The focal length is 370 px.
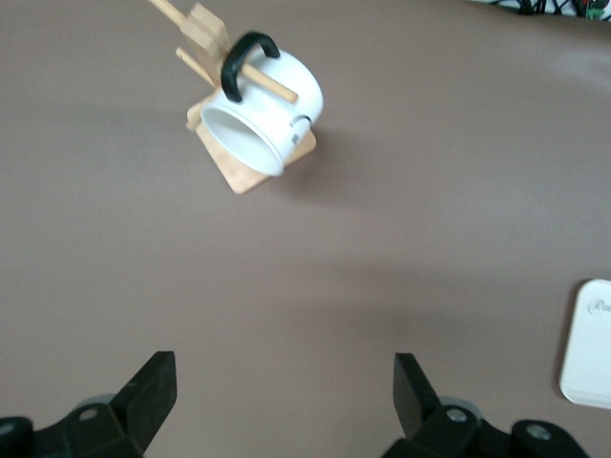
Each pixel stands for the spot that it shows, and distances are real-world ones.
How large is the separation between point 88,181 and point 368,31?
0.53 metres

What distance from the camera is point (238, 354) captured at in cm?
63.5

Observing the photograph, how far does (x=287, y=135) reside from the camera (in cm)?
34.0

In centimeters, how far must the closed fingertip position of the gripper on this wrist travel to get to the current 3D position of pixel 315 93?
27.5

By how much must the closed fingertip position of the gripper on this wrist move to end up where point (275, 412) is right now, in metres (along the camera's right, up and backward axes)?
(-0.047, -0.251, -0.477)

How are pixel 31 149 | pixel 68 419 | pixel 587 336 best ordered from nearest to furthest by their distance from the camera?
pixel 68 419
pixel 31 149
pixel 587 336

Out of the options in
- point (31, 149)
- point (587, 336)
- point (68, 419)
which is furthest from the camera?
point (587, 336)

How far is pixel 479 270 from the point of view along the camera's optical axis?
2.105 ft

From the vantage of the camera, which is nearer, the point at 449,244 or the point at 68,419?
the point at 68,419

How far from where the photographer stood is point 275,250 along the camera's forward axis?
2.065 ft

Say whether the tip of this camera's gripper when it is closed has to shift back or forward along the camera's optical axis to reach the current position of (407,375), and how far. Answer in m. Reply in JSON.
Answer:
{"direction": "back", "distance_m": 0.034}

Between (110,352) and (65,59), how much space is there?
49.5 centimetres

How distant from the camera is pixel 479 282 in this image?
643 mm

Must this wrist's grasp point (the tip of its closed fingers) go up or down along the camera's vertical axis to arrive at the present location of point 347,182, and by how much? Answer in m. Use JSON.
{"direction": "up", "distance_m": 0.148}

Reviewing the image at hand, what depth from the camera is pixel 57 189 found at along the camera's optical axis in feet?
2.01

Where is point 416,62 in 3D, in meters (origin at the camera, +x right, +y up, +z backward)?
(0.183, 0.289, -0.623)

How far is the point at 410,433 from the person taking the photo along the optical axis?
12.0 cm

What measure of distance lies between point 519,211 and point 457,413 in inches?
24.90

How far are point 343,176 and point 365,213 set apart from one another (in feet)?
0.24

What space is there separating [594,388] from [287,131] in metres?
0.71

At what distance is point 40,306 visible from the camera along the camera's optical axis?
62.0cm

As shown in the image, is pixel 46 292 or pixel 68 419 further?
pixel 46 292

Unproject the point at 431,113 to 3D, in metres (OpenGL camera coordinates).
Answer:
(0.210, 0.204, -0.628)

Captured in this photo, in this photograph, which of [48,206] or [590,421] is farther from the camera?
[590,421]

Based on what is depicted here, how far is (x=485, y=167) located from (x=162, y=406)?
638 millimetres

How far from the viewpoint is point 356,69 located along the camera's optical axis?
24.42 inches

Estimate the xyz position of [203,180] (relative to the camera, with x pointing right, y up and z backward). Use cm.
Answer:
(-17.6, 8.8, -62.1)
